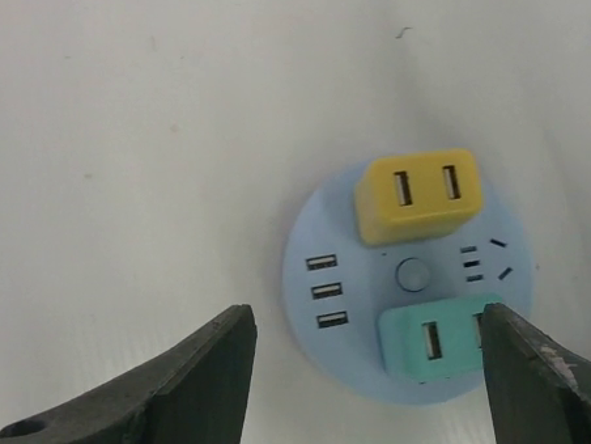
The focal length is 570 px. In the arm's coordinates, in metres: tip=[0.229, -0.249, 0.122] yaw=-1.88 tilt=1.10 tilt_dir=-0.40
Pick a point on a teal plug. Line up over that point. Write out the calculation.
Teal plug: pixel (429, 333)
Spot straight below the gripper: (329, 338)
Gap right in the picture ≈ 0.029 m
Gap up in the picture ≈ -0.001 m
Picture right, in the arm's axes = (cos(yaw), sin(yaw)) = (cos(-1.88), sin(-1.88)) = (-0.304, -0.953)
Picture up, in the arm's axes = (-sin(yaw), cos(yaw)) = (0.953, -0.304)
Move = gap right × picture right + gap up × picture up = 0.029 × (-0.304, -0.953) + (-0.001) × (0.953, -0.304) = (-0.010, -0.027) m
New position = tip + move = (0.229, -0.249) + (-0.010, -0.027) = (0.219, -0.276) m
Distance to move = √((-0.010)² + (-0.027)²) = 0.029 m
Lined up already (within 0.02 m)? 0.029 ≥ 0.02, so no
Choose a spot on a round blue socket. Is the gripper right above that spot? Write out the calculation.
Round blue socket: pixel (348, 280)
Spot straight below the gripper: (329, 338)
Gap right in the picture ≈ 0.008 m
Gap up in the picture ≈ 0.025 m
Picture right, in the arm's axes = (cos(yaw), sin(yaw)) = (cos(-1.88), sin(-1.88)) = (-0.304, -0.953)
Picture up, in the arm's axes = (-sin(yaw), cos(yaw)) = (0.953, -0.304)
Move = gap right × picture right + gap up × picture up = 0.008 × (-0.304, -0.953) + 0.025 × (0.953, -0.304) = (0.021, -0.015) m
New position = tip + move = (0.229, -0.249) + (0.021, -0.015) = (0.250, -0.264) m
Distance to move = √(0.021² + (-0.015)²) = 0.026 m
Lined up (within 0.02 m)? 0.026 ≥ 0.02, so no
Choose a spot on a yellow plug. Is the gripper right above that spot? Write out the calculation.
Yellow plug: pixel (417, 189)
Spot straight below the gripper: (329, 338)
Gap right in the picture ≈ 0.024 m
Gap up in the picture ≈ 0.047 m
Picture right, in the arm's axes = (cos(yaw), sin(yaw)) = (cos(-1.88), sin(-1.88)) = (-0.304, -0.953)
Picture up, in the arm's axes = (-sin(yaw), cos(yaw)) = (0.953, -0.304)
Move = gap right × picture right + gap up × picture up = 0.024 × (-0.304, -0.953) + 0.047 × (0.953, -0.304) = (0.037, -0.037) m
New position = tip + move = (0.229, -0.249) + (0.037, -0.037) = (0.266, -0.286) m
Distance to move = √(0.037² + (-0.037)²) = 0.052 m
Lined up (within 0.02 m)? 0.052 ≥ 0.02, so no
